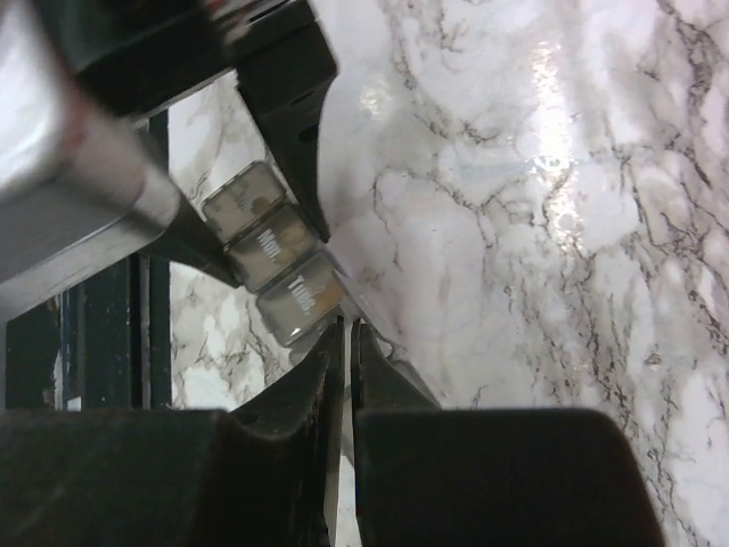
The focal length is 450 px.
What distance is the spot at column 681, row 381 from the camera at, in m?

0.195 m

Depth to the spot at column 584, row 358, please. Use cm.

20.9 cm

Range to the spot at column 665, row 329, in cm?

19.9 cm

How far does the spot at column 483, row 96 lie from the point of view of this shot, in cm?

23.3 cm

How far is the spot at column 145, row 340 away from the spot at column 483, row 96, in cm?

26.4 cm

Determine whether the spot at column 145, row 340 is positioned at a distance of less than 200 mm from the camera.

no

